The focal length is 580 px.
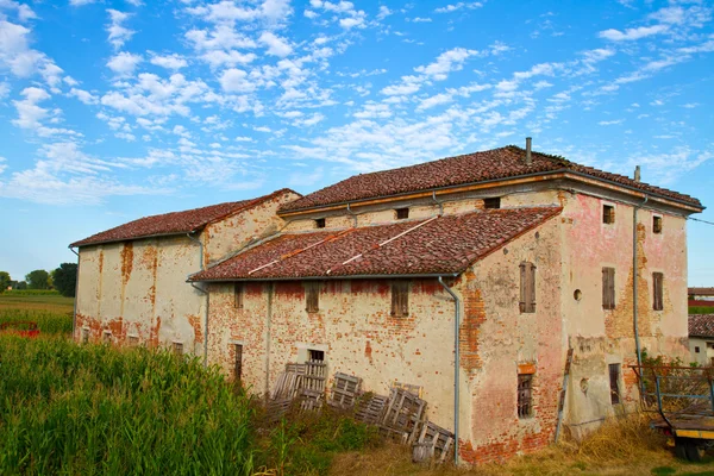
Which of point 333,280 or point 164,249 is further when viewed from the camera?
point 164,249

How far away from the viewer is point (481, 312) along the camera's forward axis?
12.0m

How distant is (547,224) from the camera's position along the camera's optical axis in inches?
536

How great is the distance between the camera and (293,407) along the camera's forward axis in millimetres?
14492

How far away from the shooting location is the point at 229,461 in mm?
8195

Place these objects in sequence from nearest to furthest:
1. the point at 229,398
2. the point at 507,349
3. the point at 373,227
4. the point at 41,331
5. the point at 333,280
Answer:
1. the point at 229,398
2. the point at 507,349
3. the point at 333,280
4. the point at 373,227
5. the point at 41,331

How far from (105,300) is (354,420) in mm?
16793

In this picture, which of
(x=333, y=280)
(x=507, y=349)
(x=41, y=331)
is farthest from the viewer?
(x=41, y=331)

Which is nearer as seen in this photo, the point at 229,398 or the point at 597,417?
the point at 229,398

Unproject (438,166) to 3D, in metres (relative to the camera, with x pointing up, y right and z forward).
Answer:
(2.40, 2.72, 19.39)

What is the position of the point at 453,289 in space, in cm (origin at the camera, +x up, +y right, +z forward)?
(-107, 200, 1197)

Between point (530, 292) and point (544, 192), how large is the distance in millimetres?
2748

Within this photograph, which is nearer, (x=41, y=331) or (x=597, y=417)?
(x=597, y=417)

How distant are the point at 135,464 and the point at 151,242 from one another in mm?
16213

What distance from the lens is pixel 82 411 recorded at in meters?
9.07

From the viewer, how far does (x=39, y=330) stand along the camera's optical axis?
27.5m

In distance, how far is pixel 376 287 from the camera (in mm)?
13727

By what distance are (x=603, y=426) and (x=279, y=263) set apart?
31.7 feet

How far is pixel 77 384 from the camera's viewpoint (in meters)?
10.9

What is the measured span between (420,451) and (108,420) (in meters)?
5.79

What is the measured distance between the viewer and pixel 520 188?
1480 centimetres

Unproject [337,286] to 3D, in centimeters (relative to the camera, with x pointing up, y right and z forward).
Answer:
(-123, -50, 1481)

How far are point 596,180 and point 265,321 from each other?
389 inches
